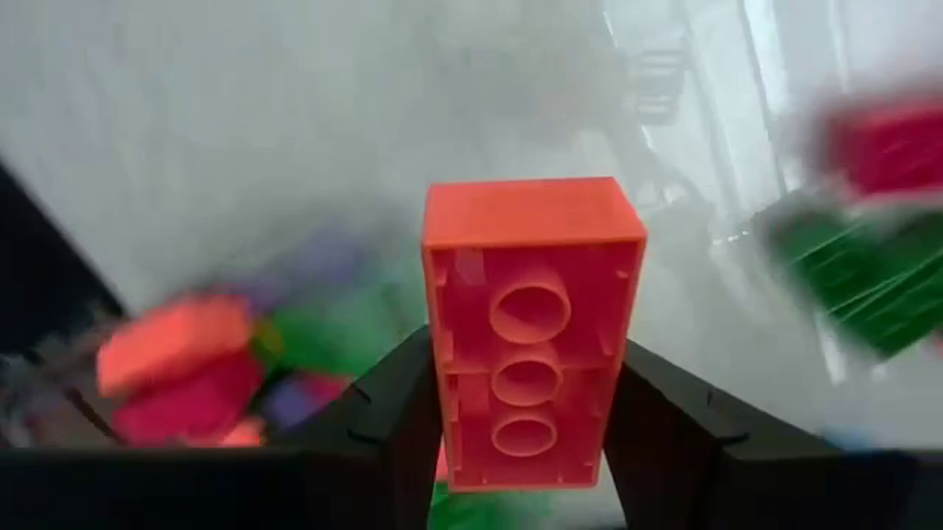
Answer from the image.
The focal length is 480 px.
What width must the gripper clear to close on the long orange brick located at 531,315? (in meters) Approximately 0.031 m
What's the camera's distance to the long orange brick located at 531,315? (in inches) Approximately 3.0 in
